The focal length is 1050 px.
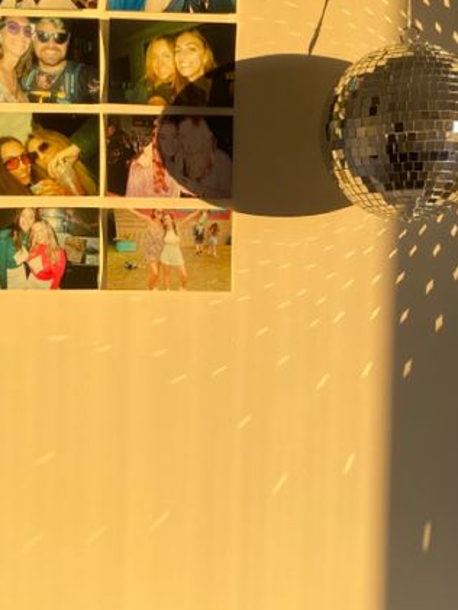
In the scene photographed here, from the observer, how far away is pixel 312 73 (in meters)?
1.47

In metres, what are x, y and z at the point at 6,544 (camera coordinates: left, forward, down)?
(0.32, 1.55, 0.35)

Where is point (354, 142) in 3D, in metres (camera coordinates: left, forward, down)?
(-0.15, 1.29, -0.20)

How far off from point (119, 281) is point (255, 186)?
24 centimetres

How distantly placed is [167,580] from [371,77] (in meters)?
0.79

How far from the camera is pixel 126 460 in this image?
154 cm

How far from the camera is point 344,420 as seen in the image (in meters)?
1.55

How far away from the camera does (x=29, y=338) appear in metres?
1.51

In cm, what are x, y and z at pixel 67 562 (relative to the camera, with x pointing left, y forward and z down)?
(24, 156, 37)

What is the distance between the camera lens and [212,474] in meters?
1.55

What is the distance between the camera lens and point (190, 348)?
1.52 meters

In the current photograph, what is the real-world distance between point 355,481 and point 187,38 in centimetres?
68

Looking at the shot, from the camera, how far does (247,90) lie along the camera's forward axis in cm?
147

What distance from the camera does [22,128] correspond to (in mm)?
1459

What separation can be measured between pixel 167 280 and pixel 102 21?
1.23 feet

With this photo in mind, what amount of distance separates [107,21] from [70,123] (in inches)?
6.0

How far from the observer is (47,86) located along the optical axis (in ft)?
4.77

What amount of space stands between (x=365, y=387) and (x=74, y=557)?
1.61 ft
